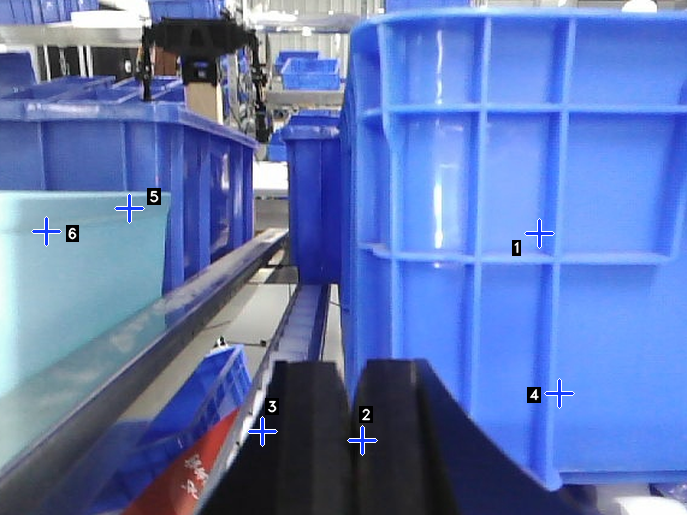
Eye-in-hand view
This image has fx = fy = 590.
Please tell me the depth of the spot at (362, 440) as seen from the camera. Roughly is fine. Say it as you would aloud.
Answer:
nine centimetres
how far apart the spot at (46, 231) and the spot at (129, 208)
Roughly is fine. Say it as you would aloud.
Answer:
ten centimetres
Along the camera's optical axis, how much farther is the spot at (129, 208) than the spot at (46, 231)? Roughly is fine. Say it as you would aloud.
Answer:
ten centimetres
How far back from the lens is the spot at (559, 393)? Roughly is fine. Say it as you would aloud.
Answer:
twenty-four centimetres
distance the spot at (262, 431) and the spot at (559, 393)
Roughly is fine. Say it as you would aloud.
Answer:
eighteen centimetres
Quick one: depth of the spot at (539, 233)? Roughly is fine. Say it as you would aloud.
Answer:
twenty-three centimetres
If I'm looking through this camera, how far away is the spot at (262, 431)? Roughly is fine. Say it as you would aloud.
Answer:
nine centimetres
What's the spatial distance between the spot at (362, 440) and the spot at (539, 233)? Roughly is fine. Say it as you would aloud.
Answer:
sixteen centimetres
